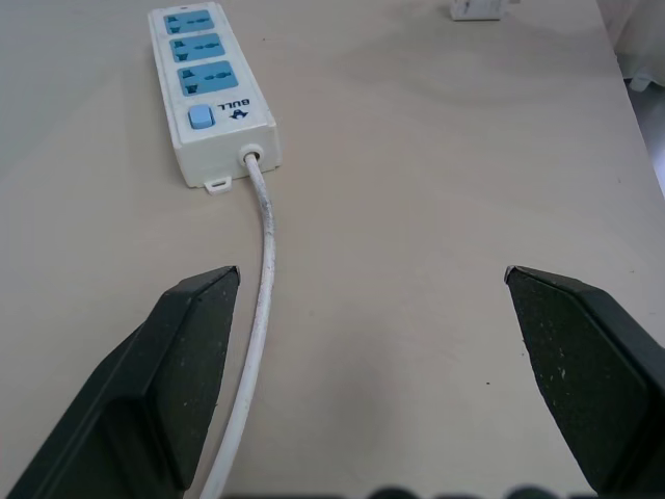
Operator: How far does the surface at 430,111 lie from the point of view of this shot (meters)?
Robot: about 0.283 meters
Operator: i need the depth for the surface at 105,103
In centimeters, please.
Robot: about 28.8 centimeters
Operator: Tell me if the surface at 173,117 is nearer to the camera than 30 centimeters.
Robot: yes
